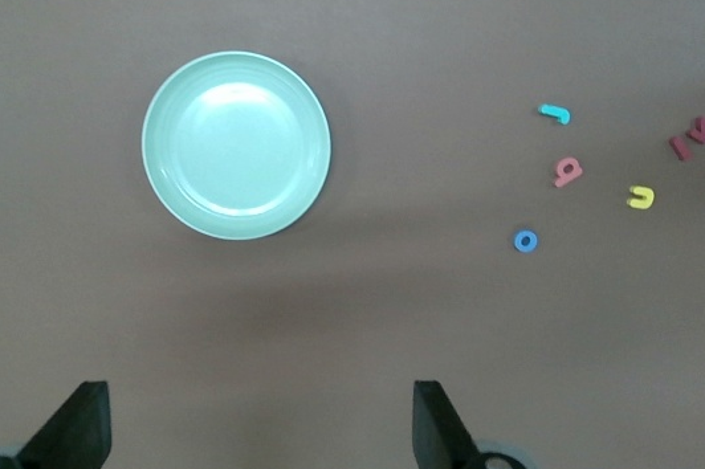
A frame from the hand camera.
What about the smooth round green plate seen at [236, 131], within 86 centimetres of the jaw tips? Return a boolean. true
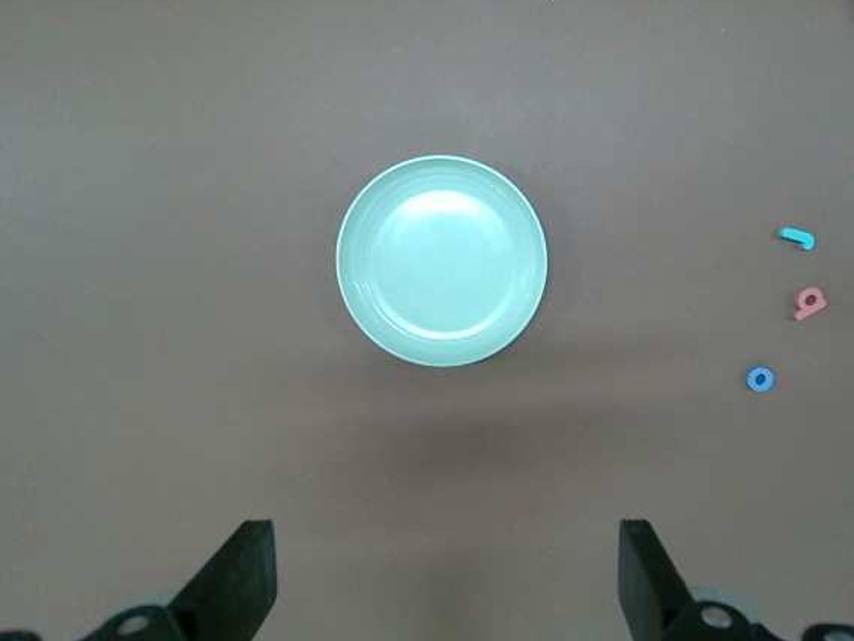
What about the smooth round green plate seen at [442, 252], within 20 centimetres of the jaw tips? Return a boolean. false
